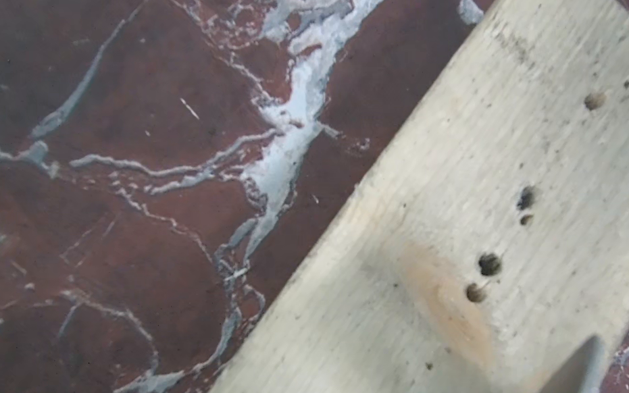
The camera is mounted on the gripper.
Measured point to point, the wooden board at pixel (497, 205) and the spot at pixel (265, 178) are 7 cm apart.
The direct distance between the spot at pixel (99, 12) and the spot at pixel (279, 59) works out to 6 cm.
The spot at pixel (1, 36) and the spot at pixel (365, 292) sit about 14 cm from each other.
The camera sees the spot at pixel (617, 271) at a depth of 12 cm.
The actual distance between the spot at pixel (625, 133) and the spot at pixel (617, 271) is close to 4 cm.
